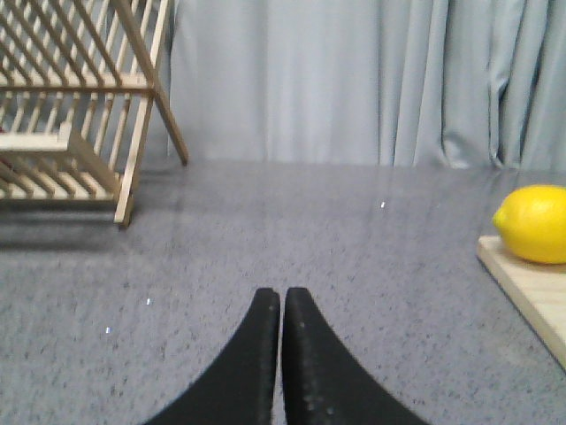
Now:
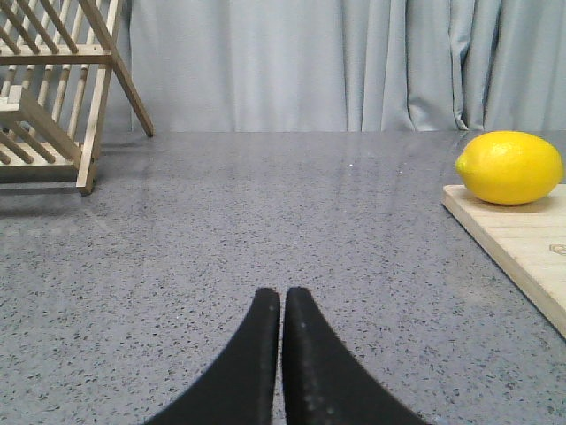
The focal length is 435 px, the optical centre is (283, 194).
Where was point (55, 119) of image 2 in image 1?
[97, 149]
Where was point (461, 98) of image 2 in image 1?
[497, 135]
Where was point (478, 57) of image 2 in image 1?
[518, 94]
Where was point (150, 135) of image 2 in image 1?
[185, 164]
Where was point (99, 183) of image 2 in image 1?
[135, 215]
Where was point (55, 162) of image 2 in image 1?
[96, 194]
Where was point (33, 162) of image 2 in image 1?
[75, 193]
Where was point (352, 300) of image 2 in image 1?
[384, 366]
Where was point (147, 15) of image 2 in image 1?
[187, 48]
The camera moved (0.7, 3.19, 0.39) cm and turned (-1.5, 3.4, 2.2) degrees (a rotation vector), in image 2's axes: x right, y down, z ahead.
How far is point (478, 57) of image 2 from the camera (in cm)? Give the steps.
Same point in image 1: (518, 94)
Lens distortion: small
Corrected for the turn = (518, 94) rotated by (1.5, -3.4, -2.2) degrees = (483, 77)
Disparity in y = 77 - 57 = 20 px
Pixels from centre = 77 - 194 = -117 px
Depth = (focal length × move down - pixels from centre × move ahead) / disparity = (435 × 3.19 - (-117) × 0.39) / 20 = (1387.65 - (-45.63)) / 20 = 1433.28 / 20 = 71.7 cm
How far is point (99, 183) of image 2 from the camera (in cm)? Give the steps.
Same point in image 1: (135, 215)
Lens distortion: small
Corrected for the turn = (135, 215) rotated by (1.5, -3.4, -2.2) degrees = (106, 210)
Disparity in y = 210 - 183 = 27 px
Pixels from centre = 210 - 194 = 16 px
Depth = (focal length × move down - pixels from centre × move ahead) / disparity = (435 × 3.19 - 16 × 0.39) / 27 = (1387.65 - 6.24) / 27 = 1381.41 / 27 = 51.2 cm
